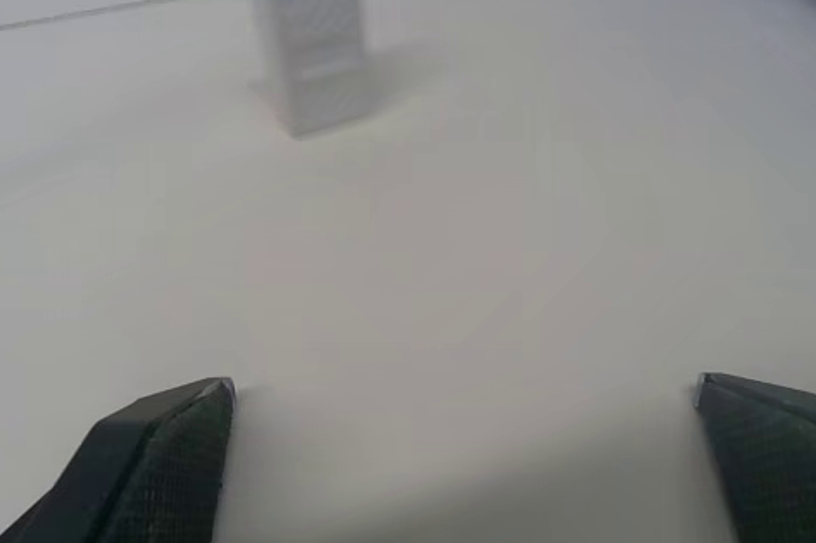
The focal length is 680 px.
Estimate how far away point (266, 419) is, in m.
0.100
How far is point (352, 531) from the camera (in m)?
0.092
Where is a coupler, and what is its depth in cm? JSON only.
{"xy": [309, 26], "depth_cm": 12.9}
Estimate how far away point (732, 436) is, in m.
0.088
